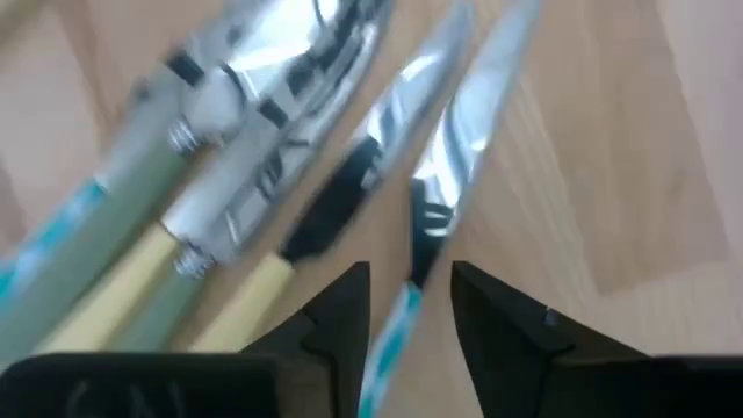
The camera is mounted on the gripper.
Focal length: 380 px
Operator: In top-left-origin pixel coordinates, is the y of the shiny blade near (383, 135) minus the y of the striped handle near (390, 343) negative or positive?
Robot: Negative
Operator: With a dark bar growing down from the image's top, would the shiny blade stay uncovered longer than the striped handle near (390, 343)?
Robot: No
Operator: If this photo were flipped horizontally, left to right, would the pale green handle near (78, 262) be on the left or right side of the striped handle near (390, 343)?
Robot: Right
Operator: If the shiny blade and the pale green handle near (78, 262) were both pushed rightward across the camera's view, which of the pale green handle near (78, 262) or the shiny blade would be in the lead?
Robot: The shiny blade
